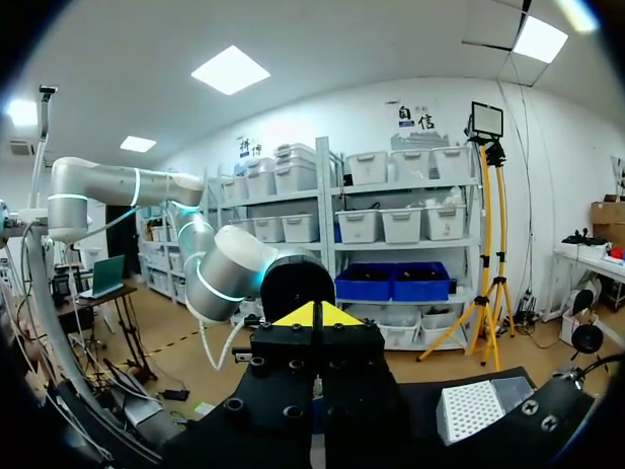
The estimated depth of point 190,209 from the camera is 22.3 in.
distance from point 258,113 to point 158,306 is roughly 125.8 in
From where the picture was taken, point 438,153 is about 48.5 in away.
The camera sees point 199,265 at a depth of 12.7 in.
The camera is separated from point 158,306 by 100.3 in.
